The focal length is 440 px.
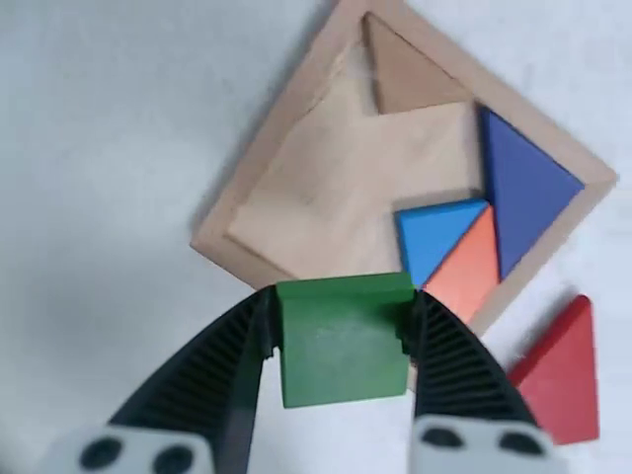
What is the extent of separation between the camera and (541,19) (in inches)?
6.34

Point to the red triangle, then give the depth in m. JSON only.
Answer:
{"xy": [563, 375], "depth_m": 0.191}

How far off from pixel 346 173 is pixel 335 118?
0.021 m

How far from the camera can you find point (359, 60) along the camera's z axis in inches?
6.38

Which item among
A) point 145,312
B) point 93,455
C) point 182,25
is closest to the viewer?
point 93,455

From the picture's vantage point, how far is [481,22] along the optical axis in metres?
0.162

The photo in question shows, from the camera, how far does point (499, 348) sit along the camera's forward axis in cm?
19.8

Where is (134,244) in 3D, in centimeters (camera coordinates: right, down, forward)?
(-7.9, 0.3, 18.6)

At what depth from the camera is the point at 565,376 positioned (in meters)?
0.191

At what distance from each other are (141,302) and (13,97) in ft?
0.308

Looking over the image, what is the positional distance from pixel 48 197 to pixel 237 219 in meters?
0.077

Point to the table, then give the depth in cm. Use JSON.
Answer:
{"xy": [100, 148], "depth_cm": 17.5}

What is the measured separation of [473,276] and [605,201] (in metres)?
0.061

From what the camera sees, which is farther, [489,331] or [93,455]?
[489,331]

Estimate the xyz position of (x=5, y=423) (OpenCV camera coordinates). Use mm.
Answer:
(-153, 89, 211)

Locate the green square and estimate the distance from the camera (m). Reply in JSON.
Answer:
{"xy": [344, 347], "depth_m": 0.128}

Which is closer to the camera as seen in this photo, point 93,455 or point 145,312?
point 93,455

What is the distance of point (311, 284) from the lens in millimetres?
125

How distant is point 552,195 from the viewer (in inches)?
6.65

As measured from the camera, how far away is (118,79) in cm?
16.8

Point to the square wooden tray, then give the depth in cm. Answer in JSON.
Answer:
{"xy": [326, 178], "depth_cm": 17.5}
